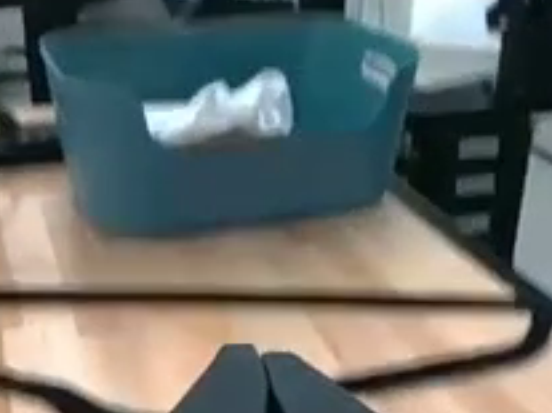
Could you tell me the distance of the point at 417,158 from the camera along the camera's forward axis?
2.870 feet

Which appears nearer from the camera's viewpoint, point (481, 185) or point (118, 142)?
point (118, 142)

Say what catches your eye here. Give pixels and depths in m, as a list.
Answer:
- corner tag (380,70): 0.687 m
- teal tub (228,171): 0.615 m

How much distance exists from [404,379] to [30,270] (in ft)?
0.819

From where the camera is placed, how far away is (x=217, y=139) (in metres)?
0.599

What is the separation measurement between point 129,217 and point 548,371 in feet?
0.973

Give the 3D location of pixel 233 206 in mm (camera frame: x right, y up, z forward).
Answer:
(-33, 0, 629)

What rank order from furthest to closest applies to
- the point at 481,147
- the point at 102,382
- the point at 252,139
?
the point at 481,147 > the point at 252,139 > the point at 102,382

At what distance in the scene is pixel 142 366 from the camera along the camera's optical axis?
0.456 metres

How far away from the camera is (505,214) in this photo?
94.3 centimetres

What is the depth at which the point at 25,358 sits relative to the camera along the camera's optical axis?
0.459m

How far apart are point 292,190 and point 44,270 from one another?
19.3cm

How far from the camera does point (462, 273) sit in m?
0.563

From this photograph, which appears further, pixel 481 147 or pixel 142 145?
pixel 481 147

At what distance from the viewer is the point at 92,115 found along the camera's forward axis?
582 millimetres

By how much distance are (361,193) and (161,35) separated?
215mm

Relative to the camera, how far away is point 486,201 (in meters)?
0.926

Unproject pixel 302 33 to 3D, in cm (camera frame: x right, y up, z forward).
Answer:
(2.0, 14.9, 76.0)
